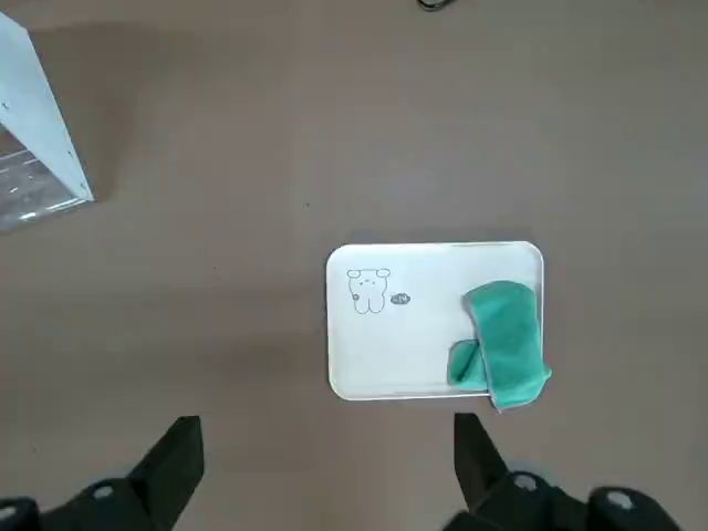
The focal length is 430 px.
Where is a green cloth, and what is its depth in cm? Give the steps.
Position in the image: (503, 344)
Edge pixels: (482, 286), (506, 408)
Span in the image = sqrt((506 - 482)^2 + (408 - 286)^2) = 124 px
Real span: about 17.4 cm
Depth = focal length * real span / span in the image = 430 * 17.4 / 124 = 60.3 cm
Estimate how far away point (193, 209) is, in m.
0.588
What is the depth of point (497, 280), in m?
0.611
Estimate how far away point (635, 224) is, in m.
0.613
